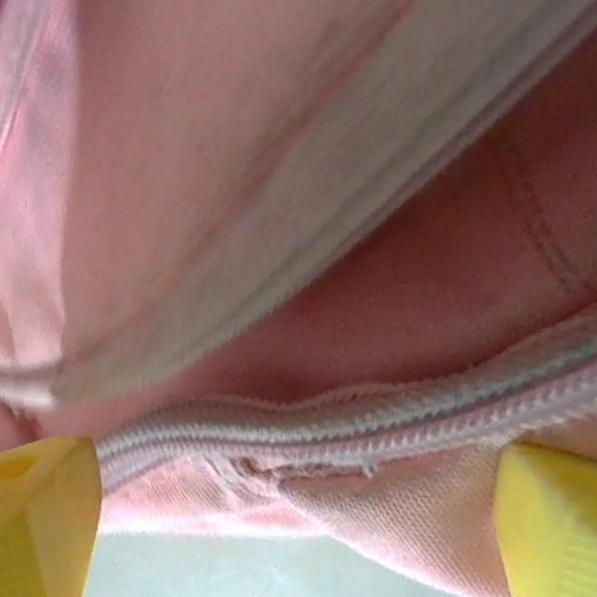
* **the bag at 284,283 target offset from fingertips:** left: 2 mm; up: 20 mm; forward: 19 mm
